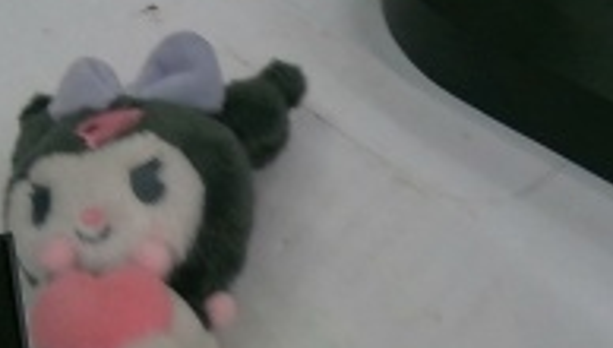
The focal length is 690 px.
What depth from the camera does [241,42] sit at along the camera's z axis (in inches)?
10.52

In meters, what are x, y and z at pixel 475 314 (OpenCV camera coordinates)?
(0.046, 0.039, 0.188)

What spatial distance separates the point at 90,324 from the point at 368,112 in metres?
0.132

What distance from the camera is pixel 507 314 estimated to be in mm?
188

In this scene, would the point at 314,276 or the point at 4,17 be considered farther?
the point at 4,17

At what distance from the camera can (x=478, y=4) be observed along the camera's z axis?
26.8 centimetres

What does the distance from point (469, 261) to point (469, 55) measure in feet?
0.219

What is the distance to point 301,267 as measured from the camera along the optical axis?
0.202 metres

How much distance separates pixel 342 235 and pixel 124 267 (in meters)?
0.079

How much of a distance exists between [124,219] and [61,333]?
0.032 m

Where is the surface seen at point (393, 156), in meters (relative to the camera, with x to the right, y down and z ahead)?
(0.028, -0.005, 0.226)

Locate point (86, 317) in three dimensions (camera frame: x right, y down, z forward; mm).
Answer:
(-45, 29, 136)

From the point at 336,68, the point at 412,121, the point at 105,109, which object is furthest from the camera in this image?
the point at 336,68

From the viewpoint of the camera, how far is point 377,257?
0.202 metres

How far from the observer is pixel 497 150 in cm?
22.4

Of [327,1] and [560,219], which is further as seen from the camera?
[327,1]

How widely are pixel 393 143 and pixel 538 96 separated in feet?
0.153

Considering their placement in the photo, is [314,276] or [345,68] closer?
[314,276]

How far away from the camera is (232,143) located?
7.09 inches

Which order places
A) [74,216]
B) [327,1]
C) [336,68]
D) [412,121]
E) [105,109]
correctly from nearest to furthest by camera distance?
1. [74,216]
2. [105,109]
3. [412,121]
4. [336,68]
5. [327,1]

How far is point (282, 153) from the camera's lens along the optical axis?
23.1 centimetres

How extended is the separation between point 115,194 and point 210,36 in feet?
0.414

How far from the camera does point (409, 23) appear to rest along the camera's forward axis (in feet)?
0.793
